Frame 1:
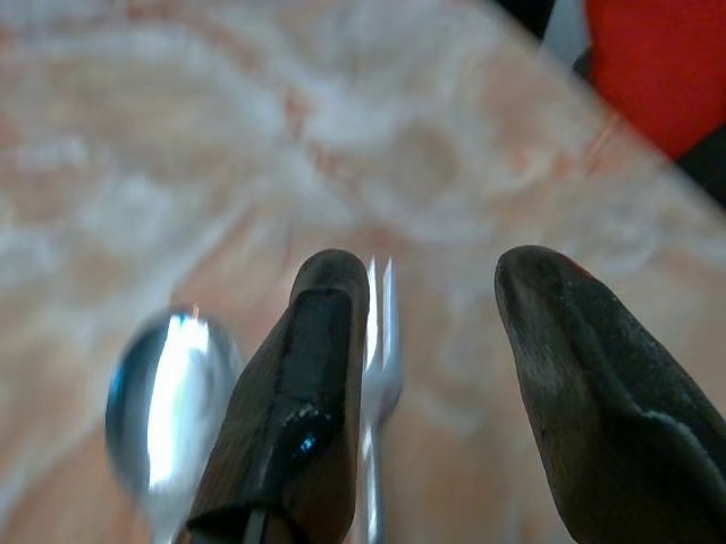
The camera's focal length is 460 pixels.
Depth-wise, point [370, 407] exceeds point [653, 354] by 8.3 cm.
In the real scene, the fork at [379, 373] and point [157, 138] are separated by 18.3 cm, point to point.
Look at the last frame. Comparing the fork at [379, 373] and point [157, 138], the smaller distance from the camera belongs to the fork at [379, 373].
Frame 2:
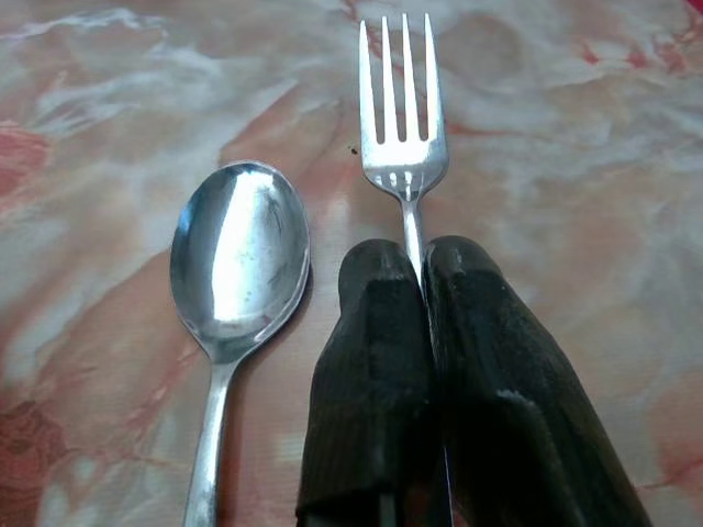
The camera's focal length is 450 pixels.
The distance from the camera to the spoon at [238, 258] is 11.6 cm.
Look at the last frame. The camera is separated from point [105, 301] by 13.0 cm.
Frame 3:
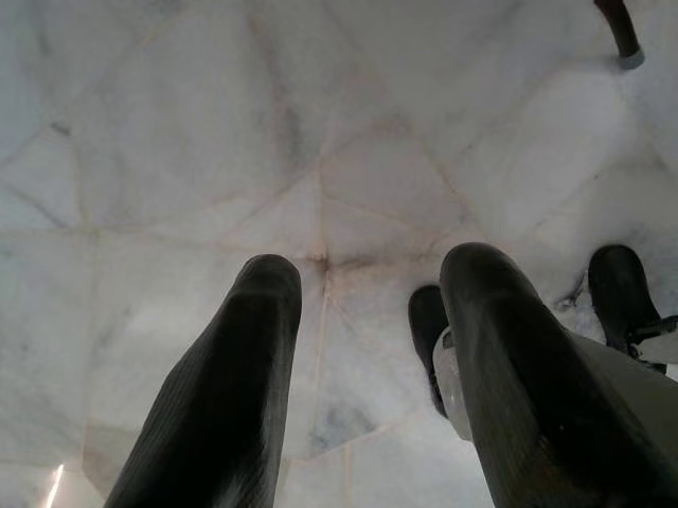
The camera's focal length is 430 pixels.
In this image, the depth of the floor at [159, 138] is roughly 64.4 cm.
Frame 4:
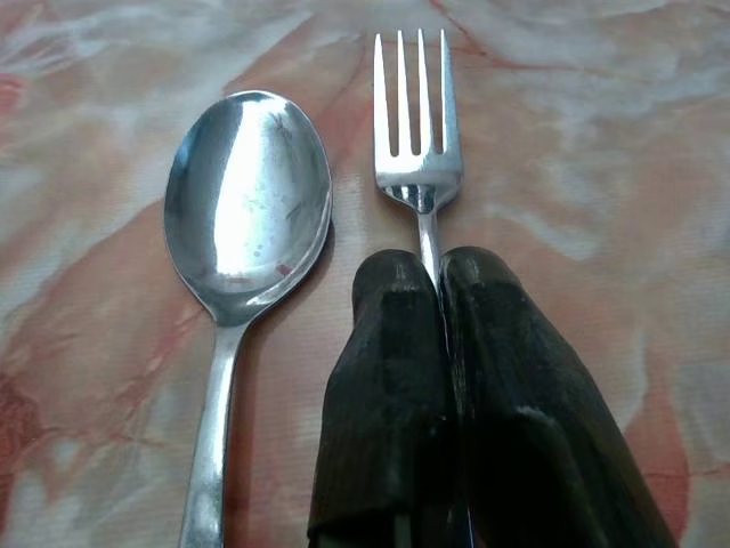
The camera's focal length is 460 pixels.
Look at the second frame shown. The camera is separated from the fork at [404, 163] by 13.5 cm.
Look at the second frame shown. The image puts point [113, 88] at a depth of 19.2 cm.
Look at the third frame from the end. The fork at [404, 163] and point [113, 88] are 14.2 cm apart.
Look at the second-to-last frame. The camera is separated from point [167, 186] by 64.8 cm.
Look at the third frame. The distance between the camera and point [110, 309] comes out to 67.5 cm.
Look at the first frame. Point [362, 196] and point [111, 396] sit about 13.2 cm from each other.
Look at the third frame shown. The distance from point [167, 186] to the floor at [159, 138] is 7.5 cm.
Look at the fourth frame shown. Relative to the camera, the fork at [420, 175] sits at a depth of 12.9 cm.
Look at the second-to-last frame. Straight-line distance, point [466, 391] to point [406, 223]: 53.6 cm.
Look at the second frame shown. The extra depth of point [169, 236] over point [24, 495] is 4.3 cm.
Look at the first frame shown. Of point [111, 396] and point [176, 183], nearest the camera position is point [111, 396].
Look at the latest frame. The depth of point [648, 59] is 16.1 cm.
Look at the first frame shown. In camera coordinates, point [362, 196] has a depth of 21.5 cm.
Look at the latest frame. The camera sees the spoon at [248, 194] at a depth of 10.6 cm.
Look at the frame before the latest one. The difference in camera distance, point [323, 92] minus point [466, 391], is 52.4 cm.
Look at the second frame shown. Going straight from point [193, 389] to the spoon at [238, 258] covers 3.7 cm.
